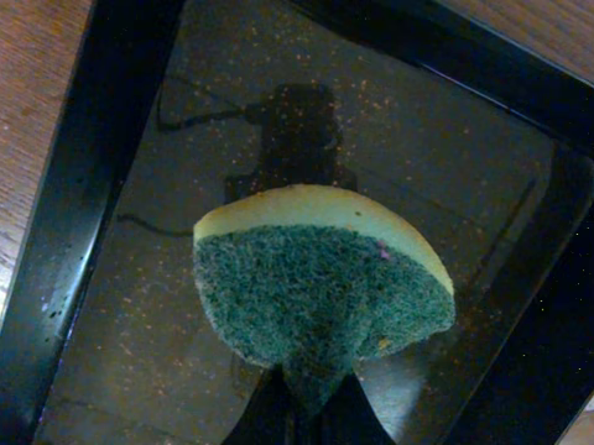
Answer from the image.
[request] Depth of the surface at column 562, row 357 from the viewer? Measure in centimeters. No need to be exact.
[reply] The surface at column 562, row 357 is at a depth of 14 centimeters.
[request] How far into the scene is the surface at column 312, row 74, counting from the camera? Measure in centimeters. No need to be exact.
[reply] The surface at column 312, row 74 has a depth from the camera of 14 centimeters.
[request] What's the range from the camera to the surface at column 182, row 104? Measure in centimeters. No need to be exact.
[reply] The surface at column 182, row 104 lies at roughly 15 centimeters from the camera.
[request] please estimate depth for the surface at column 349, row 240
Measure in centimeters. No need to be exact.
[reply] The camera sees the surface at column 349, row 240 at a depth of 9 centimeters.
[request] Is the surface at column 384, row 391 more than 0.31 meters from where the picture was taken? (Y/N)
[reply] N.
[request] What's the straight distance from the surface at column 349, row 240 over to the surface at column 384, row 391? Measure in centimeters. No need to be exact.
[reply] The Euclidean distance from the surface at column 349, row 240 to the surface at column 384, row 391 measures 12 centimeters.
